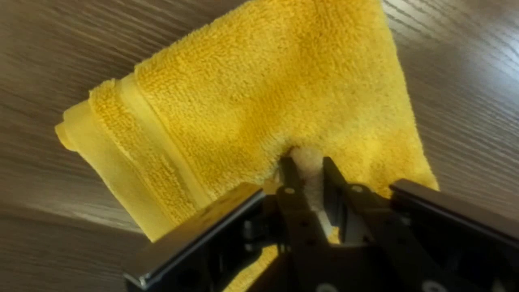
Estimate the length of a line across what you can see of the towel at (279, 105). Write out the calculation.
Real span ~ 18.7 cm
Opposite edges: (64, 146), (405, 82)
Apparent span = sqrt((405 - 64)**2 + (146 - 82)**2) = 347 px
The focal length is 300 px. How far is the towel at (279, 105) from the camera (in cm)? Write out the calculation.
Depth = focal length * real span / apparent span = 300 * 18.7 / 347 = 16.2 cm
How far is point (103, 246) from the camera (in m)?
0.19
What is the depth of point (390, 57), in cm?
16.4
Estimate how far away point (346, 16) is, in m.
0.15
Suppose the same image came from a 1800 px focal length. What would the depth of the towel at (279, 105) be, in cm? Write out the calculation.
Depth = focal length * real span / apparent span = 1800 * 18.7 / 347 = 97.0 cm
